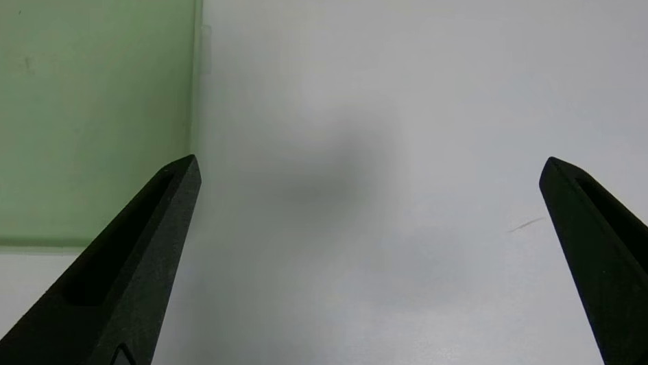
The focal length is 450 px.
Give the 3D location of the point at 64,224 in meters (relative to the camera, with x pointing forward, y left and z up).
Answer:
(0.264, 0.154, -0.025)

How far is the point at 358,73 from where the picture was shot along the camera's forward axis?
276 millimetres

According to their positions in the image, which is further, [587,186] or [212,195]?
[212,195]

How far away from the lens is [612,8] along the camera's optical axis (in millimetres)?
281

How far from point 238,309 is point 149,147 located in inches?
4.36

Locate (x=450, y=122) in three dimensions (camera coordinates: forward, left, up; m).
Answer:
(0.272, -0.077, 0.037)

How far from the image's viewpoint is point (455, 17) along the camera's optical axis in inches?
11.04

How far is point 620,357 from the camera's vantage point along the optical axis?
0.078m

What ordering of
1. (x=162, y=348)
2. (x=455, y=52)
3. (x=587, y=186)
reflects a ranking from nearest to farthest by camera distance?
(x=587, y=186)
(x=162, y=348)
(x=455, y=52)

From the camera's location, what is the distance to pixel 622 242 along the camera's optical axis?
8.2 cm

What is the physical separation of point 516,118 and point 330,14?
0.433ft

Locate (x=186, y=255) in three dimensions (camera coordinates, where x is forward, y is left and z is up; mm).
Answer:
(262, 81, -43)

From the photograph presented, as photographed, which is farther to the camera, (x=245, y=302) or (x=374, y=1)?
(x=374, y=1)

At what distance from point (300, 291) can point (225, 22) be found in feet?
0.561

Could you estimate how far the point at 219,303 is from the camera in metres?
0.259

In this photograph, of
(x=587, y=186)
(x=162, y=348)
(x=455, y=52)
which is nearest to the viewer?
(x=587, y=186)

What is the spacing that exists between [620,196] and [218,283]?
247 mm

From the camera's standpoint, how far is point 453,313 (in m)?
0.257

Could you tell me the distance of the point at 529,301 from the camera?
0.846 feet

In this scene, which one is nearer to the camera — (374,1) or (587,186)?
(587,186)

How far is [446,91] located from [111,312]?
245 millimetres

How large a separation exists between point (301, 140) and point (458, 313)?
0.138 m

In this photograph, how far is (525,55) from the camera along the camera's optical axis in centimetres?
27.7
